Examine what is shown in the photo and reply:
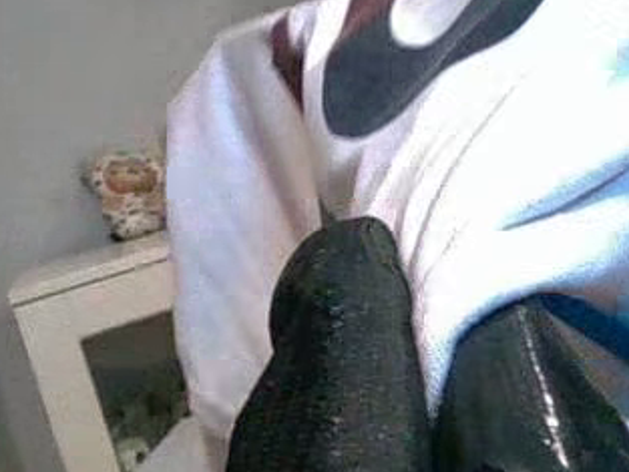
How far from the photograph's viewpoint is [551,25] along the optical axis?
0.126 m

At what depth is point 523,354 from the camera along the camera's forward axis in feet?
0.224

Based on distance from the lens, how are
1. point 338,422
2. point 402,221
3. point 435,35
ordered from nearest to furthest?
1. point 338,422
2. point 402,221
3. point 435,35

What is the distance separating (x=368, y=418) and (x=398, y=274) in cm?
1.7

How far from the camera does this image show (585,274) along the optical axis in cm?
8.3

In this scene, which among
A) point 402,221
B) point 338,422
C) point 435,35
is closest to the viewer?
point 338,422

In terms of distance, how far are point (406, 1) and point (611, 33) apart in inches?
2.24

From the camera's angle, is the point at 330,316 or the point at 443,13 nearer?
the point at 330,316

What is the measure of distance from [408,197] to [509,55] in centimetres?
4.4

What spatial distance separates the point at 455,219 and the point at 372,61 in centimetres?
7.5

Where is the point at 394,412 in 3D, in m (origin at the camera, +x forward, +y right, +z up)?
(0.063, 0.006, -0.014)

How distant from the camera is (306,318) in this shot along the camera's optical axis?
0.070m

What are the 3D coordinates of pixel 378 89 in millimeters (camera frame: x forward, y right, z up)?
(144, 12, 26)

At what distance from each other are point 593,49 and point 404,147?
3.0 centimetres

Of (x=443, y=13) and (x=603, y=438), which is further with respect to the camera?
(x=443, y=13)

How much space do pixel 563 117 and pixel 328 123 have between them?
0.057 meters

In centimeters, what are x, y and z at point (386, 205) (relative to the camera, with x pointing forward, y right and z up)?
(9.5, 0.9, 0.4)

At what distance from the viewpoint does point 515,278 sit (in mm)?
75

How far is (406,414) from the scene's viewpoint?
0.207ft

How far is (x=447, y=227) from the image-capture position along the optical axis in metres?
0.081

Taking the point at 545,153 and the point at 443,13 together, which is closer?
the point at 545,153

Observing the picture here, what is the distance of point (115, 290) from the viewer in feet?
3.427

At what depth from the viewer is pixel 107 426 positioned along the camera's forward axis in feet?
3.461
